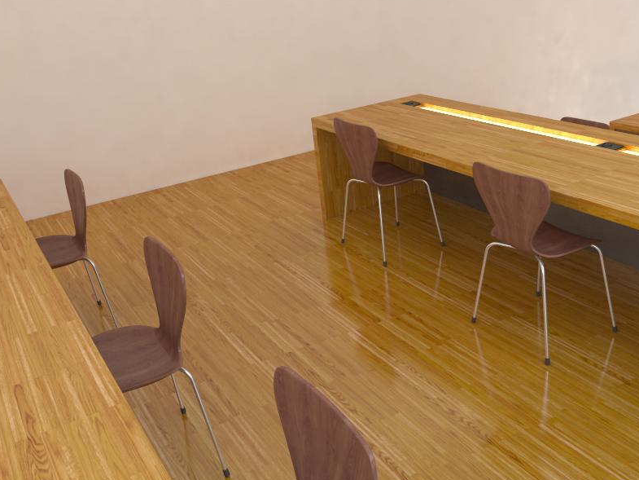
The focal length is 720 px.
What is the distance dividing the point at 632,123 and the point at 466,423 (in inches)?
153

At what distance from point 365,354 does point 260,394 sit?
0.44 meters

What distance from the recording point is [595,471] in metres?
2.09

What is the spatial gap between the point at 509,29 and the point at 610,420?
4.85m

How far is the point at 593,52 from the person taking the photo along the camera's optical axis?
275 inches

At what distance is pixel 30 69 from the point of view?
15.1 feet

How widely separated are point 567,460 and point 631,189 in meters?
0.96

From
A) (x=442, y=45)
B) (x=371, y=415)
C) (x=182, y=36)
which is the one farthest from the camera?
(x=442, y=45)

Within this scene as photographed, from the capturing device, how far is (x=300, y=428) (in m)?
1.47

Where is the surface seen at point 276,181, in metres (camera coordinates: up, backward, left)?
(0.41, -5.08, 0.30)

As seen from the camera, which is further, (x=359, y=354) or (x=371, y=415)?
(x=359, y=354)

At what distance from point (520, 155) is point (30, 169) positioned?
10.7 ft

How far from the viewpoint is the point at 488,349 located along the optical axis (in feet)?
9.03

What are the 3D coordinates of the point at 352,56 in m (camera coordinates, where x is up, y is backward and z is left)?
(1.45, -5.69, -0.26)

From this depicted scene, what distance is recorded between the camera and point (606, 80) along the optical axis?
23.5 feet

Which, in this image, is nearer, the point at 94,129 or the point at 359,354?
the point at 359,354

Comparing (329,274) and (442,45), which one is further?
(442,45)

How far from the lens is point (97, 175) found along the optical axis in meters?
5.00

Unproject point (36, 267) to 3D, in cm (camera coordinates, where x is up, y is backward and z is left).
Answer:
(-9, -240, 93)

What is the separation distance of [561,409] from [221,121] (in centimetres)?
362

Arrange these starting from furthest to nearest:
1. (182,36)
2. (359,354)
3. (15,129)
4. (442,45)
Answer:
(442,45) → (182,36) → (15,129) → (359,354)

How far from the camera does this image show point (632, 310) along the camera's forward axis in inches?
114

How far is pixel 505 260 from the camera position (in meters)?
3.47
